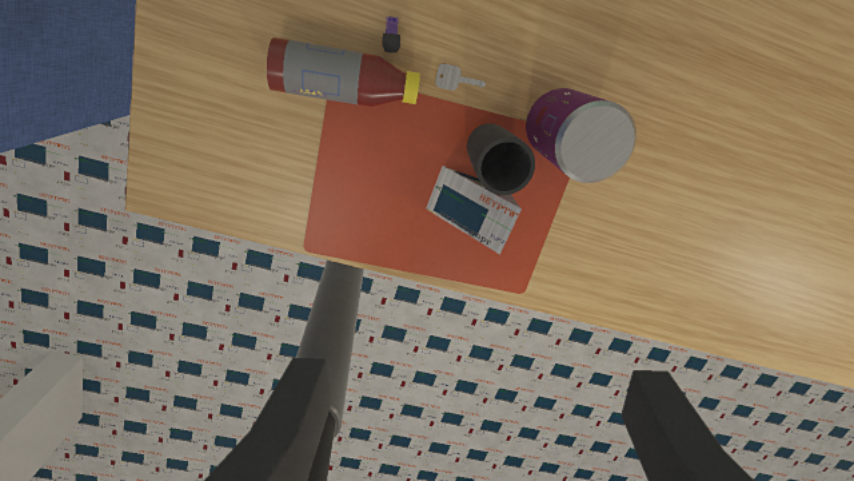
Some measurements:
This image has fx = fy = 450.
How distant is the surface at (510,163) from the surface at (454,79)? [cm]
10.6
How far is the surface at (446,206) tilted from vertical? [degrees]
49
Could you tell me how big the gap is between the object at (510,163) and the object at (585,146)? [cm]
1.6
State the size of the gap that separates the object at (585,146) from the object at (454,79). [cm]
5.6
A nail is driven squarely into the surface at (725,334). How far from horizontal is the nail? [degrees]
90
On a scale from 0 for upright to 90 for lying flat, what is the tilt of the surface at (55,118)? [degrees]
0
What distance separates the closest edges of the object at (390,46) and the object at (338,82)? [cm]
0.8
